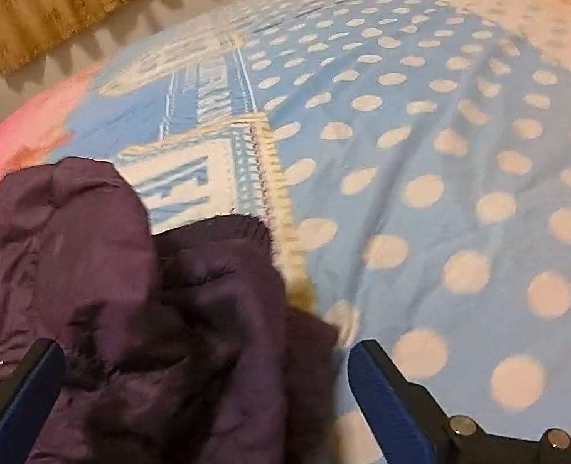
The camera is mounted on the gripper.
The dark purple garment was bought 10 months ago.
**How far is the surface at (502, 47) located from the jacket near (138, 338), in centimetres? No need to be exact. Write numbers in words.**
Fifty-two centimetres.

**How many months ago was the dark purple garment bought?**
The dark purple garment was bought 10 months ago.

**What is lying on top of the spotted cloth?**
A dark purple garment

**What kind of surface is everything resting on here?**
It is a light blue fabric, like a bedsheet, with pale polka dots and a patterned section.

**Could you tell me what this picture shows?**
A crumpled dark purple garment lies on a blue cloth with pale dots, with the dark tips of a gripper visible at the bottom edge.

